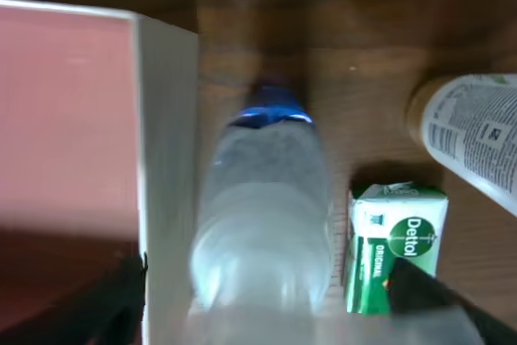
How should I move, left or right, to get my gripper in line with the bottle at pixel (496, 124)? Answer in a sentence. In the photo, the bottle at pixel (496, 124) is found to the right of the gripper.
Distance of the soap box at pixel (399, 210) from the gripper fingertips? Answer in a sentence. The distance separating the soap box at pixel (399, 210) from the fingertips is 0.122 m.
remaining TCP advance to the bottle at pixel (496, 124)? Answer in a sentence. Measured along the approach axis, the fingertips are short of the bottle at pixel (496, 124) by 0.042 m.
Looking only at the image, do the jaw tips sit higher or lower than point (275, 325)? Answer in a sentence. In the image, the jaw tips appear higher than point (275, 325).
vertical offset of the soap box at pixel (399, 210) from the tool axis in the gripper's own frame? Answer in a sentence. In the end effector's frame, the vertical correction needed to align with the soap box at pixel (399, 210) is 0.031 m down.
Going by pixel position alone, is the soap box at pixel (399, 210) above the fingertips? Yes.
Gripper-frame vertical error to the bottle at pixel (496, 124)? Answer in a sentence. Relative to where the jaws point in the wrist view, the bottle at pixel (496, 124) is 0.036 m up.
